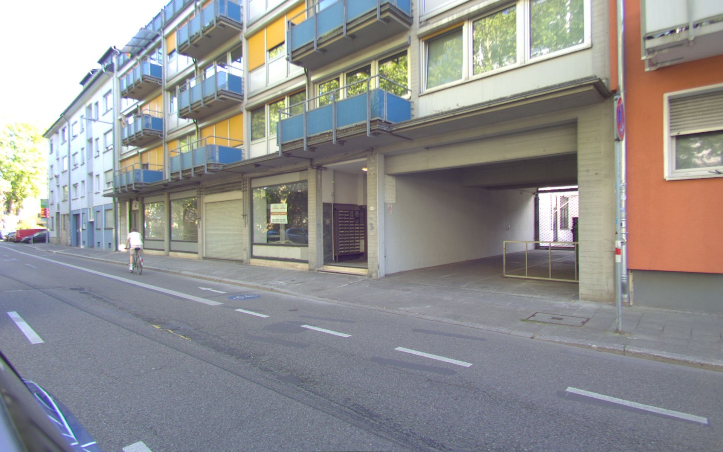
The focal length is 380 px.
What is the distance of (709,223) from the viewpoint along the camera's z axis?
5678 millimetres

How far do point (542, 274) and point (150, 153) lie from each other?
70.7 ft

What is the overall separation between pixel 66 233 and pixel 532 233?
42319mm

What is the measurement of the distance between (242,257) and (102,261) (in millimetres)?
10322

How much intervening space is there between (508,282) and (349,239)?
18.4 ft

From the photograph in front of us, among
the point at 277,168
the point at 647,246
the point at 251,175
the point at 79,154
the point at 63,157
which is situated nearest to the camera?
the point at 647,246

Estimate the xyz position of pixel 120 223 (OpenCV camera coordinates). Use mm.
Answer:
(-16041, -102, 25634)

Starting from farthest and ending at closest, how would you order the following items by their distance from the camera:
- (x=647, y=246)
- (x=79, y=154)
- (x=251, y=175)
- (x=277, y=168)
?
(x=79, y=154), (x=251, y=175), (x=277, y=168), (x=647, y=246)

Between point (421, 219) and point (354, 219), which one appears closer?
point (421, 219)

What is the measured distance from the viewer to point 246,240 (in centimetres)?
1479

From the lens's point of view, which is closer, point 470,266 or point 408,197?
point 408,197

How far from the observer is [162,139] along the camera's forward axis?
795 inches

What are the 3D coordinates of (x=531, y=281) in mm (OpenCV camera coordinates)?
(4179, 1315, 8940)

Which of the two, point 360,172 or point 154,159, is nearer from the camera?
point 360,172

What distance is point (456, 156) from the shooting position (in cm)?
930

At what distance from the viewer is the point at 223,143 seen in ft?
53.1

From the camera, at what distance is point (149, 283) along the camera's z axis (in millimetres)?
11628

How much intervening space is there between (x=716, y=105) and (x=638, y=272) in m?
2.78

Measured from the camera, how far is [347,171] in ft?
42.9

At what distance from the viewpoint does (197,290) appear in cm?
990

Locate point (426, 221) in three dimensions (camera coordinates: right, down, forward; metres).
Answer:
(2.31, -0.12, 12.29)

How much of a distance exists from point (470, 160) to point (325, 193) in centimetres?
499

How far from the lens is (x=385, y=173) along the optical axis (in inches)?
422
